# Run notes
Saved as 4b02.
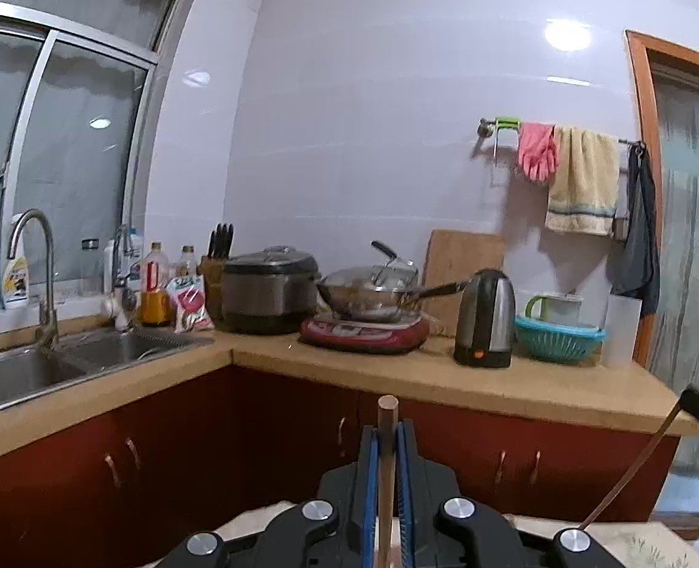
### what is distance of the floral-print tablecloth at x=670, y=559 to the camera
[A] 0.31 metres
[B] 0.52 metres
A

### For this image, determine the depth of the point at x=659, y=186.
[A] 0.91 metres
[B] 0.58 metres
A

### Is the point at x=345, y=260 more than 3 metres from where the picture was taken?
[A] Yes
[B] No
B

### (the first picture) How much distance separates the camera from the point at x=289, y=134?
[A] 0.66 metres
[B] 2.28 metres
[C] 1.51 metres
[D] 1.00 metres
C

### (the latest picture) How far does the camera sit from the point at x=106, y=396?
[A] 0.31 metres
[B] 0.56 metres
B

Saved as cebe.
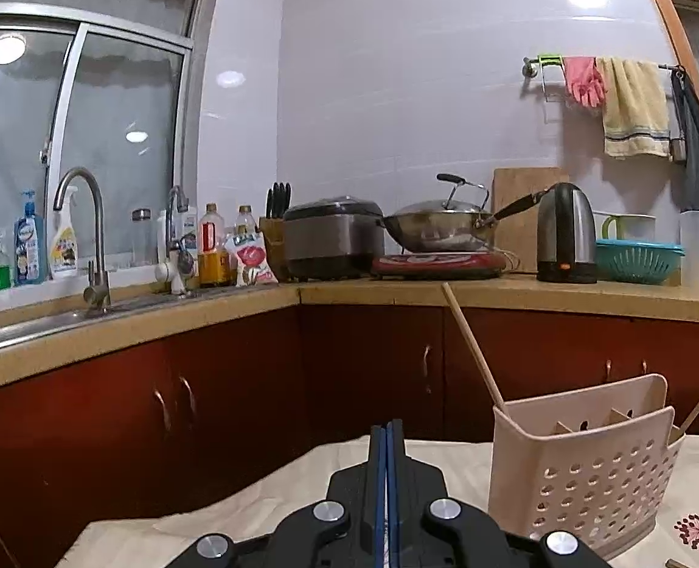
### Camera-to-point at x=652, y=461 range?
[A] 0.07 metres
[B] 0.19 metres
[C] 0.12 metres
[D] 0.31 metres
B

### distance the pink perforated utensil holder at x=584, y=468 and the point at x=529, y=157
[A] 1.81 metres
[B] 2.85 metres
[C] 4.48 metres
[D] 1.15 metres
D

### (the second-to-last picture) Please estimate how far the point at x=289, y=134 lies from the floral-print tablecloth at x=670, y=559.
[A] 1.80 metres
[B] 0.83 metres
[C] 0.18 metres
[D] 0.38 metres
A

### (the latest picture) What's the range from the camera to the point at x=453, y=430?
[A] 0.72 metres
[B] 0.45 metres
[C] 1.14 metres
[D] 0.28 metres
A

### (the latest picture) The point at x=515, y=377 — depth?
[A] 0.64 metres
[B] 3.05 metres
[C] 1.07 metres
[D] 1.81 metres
A

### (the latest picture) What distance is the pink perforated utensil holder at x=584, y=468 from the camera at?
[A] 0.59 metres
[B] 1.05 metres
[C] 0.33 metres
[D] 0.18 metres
D

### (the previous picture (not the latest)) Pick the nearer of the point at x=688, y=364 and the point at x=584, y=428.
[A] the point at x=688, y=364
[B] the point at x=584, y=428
B

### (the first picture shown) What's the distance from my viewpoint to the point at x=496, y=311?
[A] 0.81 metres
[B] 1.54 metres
A

